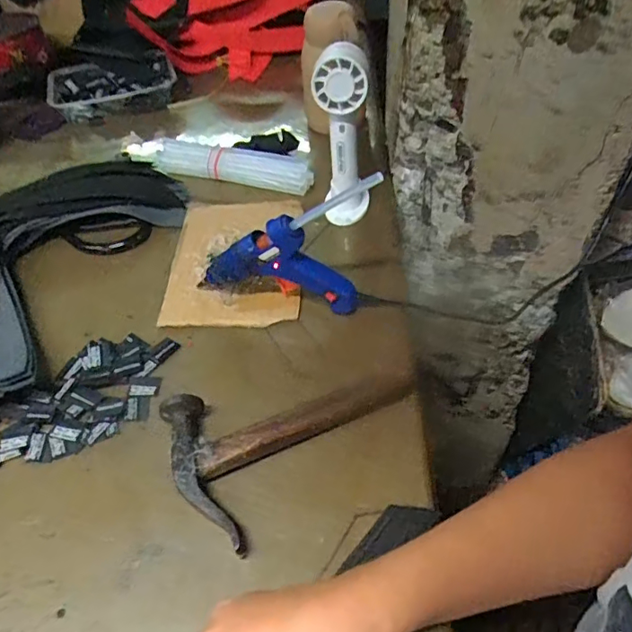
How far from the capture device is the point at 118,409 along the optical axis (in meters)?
0.42

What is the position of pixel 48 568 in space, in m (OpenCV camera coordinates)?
(-0.177, 0.168, 0.351)

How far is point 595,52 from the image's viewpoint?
41.8 cm

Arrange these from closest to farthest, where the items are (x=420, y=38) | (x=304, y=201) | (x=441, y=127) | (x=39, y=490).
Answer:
(x=39, y=490) → (x=420, y=38) → (x=441, y=127) → (x=304, y=201)

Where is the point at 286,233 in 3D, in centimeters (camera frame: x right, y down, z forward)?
(-2.3, -6.6, 42.5)

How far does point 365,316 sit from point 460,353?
0.29 meters

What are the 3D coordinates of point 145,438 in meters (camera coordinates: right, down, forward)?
(-0.132, 0.095, 0.412)

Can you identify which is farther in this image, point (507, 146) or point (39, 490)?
point (507, 146)

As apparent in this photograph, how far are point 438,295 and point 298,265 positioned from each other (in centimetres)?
25.6

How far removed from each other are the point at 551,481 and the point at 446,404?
0.51 m

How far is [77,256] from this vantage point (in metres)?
0.55

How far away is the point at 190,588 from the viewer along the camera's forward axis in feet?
1.11

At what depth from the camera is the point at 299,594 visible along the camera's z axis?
10.71 inches

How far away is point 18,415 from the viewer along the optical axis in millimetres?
429

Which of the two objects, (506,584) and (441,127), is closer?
(506,584)

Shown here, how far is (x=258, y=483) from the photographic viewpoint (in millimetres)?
377

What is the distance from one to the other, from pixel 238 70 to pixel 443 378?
1.920 feet

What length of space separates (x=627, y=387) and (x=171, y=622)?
64.8 cm

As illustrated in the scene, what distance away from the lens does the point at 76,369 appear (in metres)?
0.45

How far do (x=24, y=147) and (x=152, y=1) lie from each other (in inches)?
14.83

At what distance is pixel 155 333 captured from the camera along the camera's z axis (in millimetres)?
479

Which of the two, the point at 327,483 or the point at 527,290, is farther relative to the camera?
the point at 527,290

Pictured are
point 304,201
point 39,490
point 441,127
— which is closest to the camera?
point 39,490
